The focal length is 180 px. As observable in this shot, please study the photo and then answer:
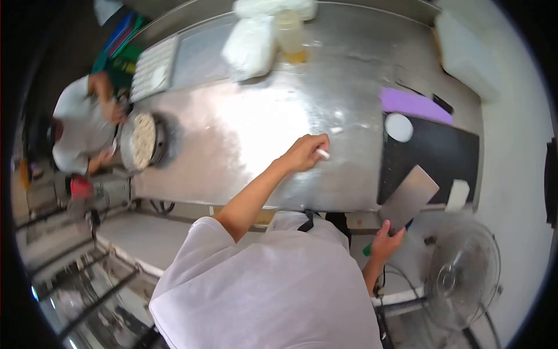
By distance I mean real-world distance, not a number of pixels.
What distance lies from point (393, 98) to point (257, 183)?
1.687ft

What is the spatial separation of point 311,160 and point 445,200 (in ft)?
1.871

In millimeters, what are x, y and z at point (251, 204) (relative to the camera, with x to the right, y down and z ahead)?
(-78, 49, 394)

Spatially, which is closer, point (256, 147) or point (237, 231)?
point (237, 231)

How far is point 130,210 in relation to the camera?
143.9 cm

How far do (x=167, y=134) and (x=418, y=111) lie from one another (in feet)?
3.179

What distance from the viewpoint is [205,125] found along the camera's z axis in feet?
1.903

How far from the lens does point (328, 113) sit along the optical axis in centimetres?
52.7

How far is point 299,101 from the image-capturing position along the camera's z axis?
20.83 inches

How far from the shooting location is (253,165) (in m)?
0.586

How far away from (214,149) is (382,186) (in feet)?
1.939

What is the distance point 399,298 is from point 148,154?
1.333m

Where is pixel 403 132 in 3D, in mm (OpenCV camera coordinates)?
(377, -159, 468)

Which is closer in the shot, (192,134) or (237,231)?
(237,231)

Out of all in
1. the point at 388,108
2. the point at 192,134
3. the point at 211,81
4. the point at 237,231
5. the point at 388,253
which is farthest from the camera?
the point at 192,134

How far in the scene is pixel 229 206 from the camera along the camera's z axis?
387 mm

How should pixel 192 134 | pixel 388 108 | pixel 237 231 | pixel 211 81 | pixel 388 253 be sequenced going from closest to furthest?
pixel 237 231 → pixel 388 253 → pixel 388 108 → pixel 211 81 → pixel 192 134

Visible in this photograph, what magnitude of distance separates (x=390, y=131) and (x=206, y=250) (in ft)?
1.884

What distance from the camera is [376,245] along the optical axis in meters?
0.425

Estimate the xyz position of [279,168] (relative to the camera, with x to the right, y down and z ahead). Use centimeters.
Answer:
(-1.6, -3.3, 43.2)

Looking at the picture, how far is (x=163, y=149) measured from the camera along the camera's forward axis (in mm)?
624

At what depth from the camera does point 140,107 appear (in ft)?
1.908

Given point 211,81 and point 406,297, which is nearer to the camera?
point 211,81
